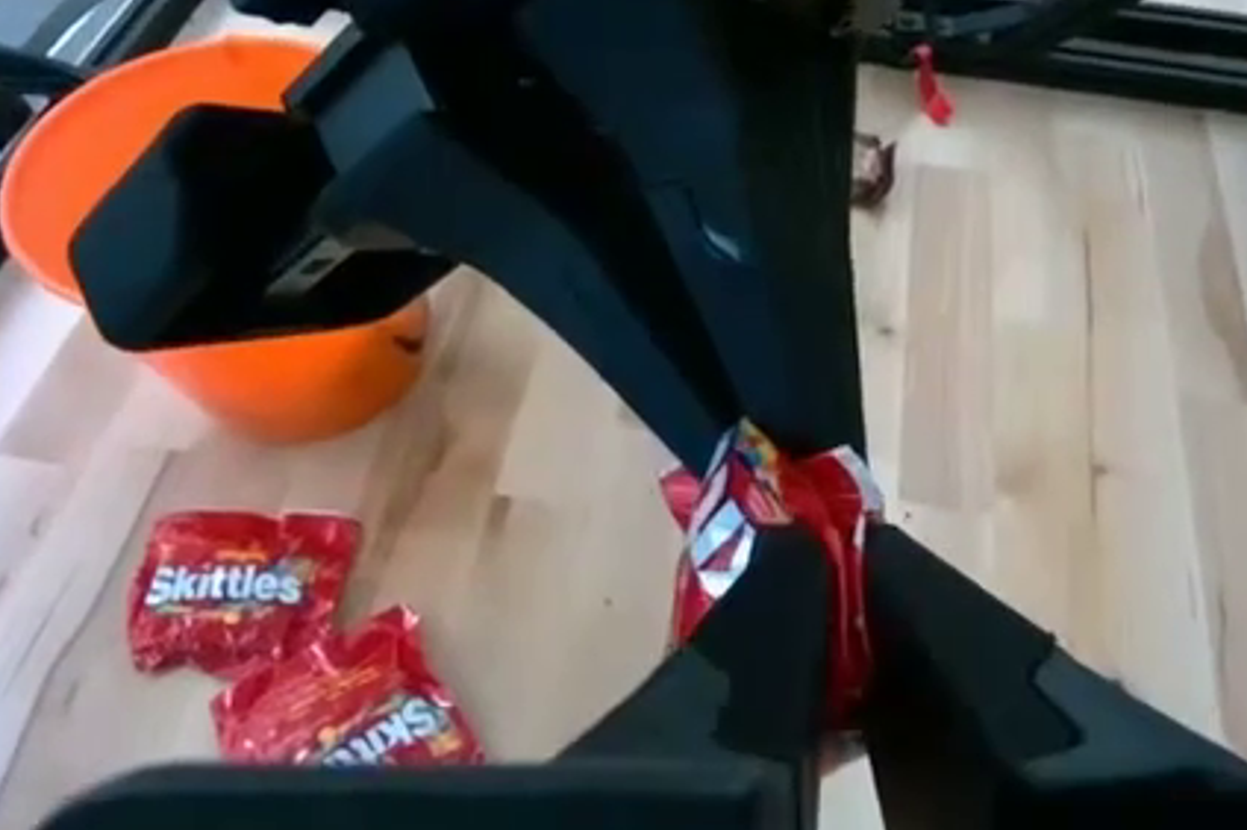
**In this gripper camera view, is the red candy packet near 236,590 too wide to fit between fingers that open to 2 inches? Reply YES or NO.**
YES

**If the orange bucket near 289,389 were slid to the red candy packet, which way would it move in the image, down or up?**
down

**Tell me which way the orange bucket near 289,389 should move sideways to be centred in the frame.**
right

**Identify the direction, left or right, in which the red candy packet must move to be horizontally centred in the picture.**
right

